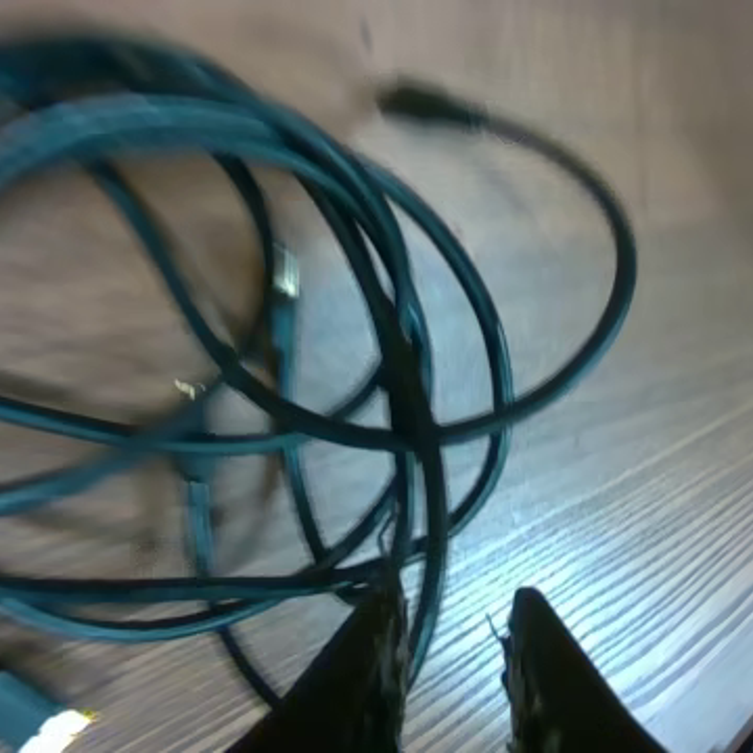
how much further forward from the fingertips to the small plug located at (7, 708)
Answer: The small plug located at (7, 708): 4.3 cm.
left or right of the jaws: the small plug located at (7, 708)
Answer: Left.
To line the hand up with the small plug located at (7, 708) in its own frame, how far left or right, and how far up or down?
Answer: It's 11.4 cm to the left and 7.6 cm down in the gripper's frame.
